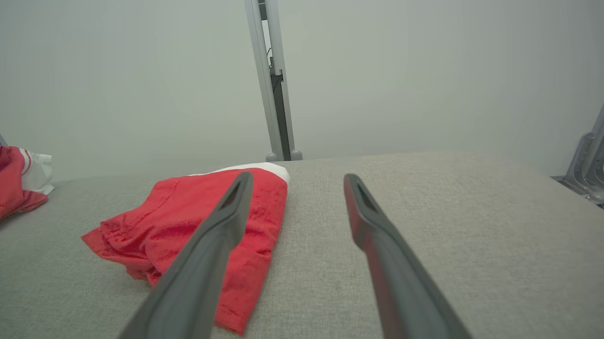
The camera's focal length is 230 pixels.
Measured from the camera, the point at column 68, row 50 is 643 mm away.
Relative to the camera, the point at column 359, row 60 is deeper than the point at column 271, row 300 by 442 mm.
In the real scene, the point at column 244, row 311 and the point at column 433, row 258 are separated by 175 mm, point to point.
